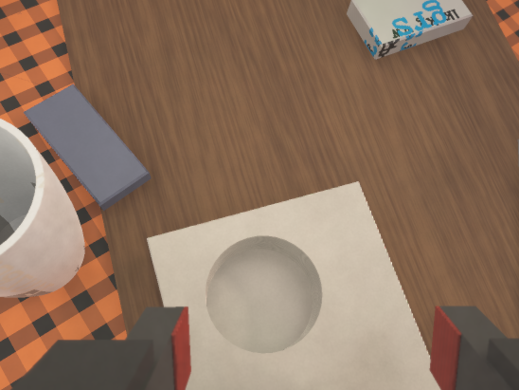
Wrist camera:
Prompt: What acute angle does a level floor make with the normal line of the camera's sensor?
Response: ~67°

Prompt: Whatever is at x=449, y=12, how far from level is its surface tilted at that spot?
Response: ~0°

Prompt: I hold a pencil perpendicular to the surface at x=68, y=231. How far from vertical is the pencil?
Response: ~86°

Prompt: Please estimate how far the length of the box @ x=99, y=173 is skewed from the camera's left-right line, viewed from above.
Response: ~49°

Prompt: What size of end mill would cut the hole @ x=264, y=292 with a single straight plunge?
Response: ~4.1cm

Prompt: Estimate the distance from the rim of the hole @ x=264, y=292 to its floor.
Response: ~1.8cm

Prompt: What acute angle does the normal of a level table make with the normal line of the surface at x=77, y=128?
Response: ~0°

